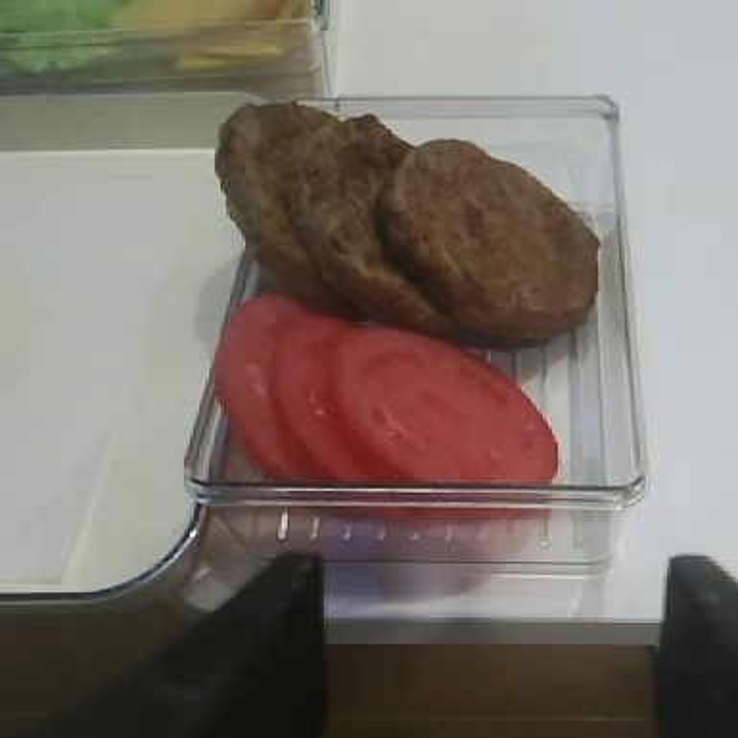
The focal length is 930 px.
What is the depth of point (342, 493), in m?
0.26
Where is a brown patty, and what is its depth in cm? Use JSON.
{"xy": [476, 229], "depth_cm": 34.4}
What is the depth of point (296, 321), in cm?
31.1
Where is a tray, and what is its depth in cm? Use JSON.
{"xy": [37, 183], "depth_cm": 42.6}
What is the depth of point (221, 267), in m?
0.39
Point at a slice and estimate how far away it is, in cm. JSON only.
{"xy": [424, 407], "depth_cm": 30.0}
